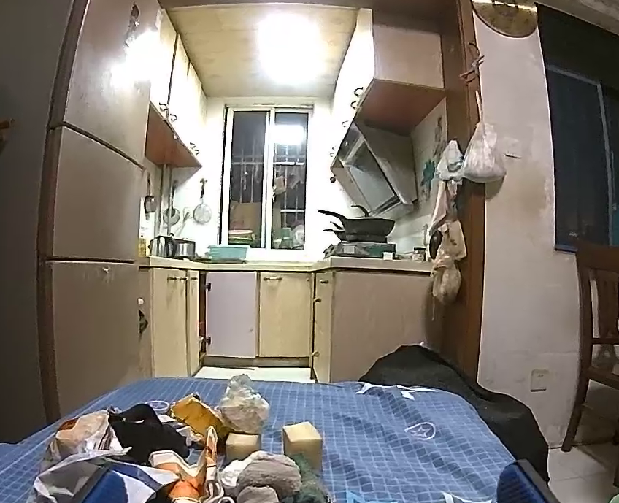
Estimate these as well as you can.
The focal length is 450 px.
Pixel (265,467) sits 13in from the camera.
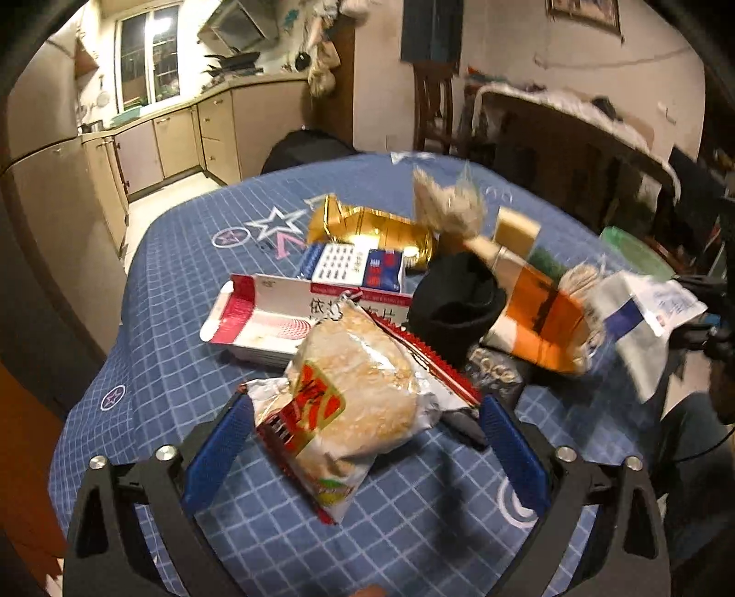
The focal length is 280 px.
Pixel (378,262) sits 8in from the camera.
